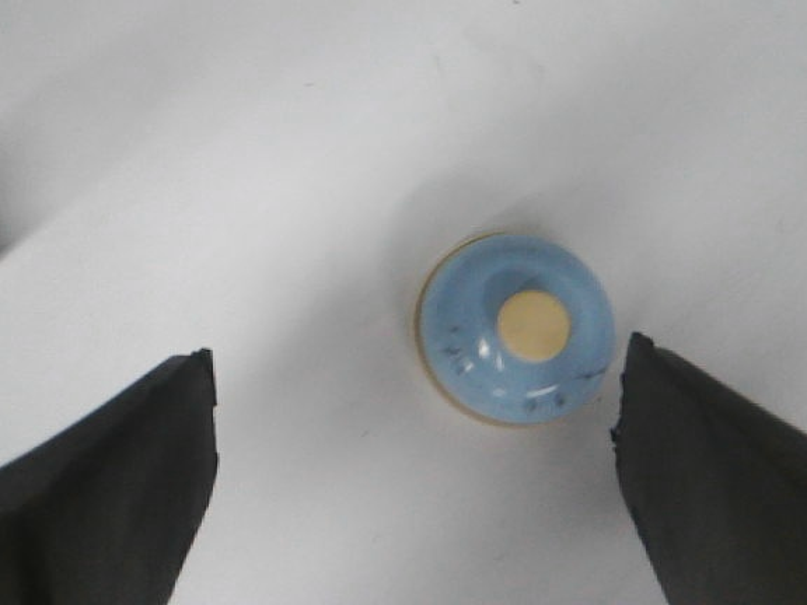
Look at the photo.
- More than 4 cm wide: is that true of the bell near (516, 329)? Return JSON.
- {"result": true}
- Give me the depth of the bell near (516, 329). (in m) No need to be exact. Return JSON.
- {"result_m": 0.19}
